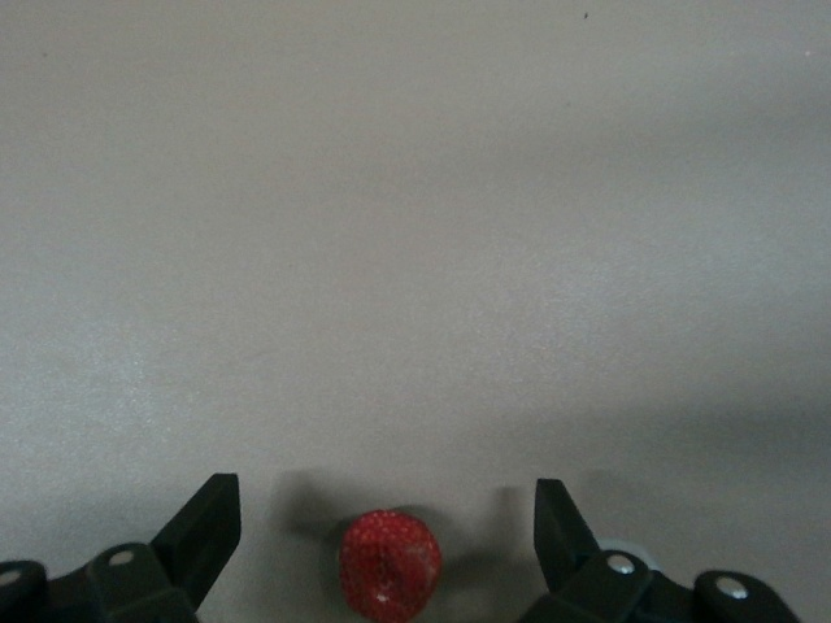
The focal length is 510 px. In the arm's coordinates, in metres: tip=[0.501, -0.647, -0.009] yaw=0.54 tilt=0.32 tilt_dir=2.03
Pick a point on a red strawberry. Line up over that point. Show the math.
Red strawberry: at (391, 557)
Spot straight below the gripper: (387, 507)
Gap right in the image ≈ 0.001 m
Gap up in the image ≈ -0.011 m
Image right, in the arm's axes = (cos(yaw), sin(yaw)) = (cos(0.54), sin(0.54)) = (0.858, 0.514)
Image up, in the arm's axes = (-sin(yaw), cos(yaw)) = (-0.514, 0.858)
Move = gap right × image right + gap up × image up = 0.001 × (0.858, 0.514) + (-0.011) × (-0.514, 0.858) = (0.007, -0.009) m
Target = tip + move = (0.501, -0.647) + (0.007, -0.009) = (0.508, -0.656) m
Distance to move = √(0.007² + (-0.009)²) = 0.011 m
Already lined up (within 0.02 m)? 0.011 < 0.02, so yes
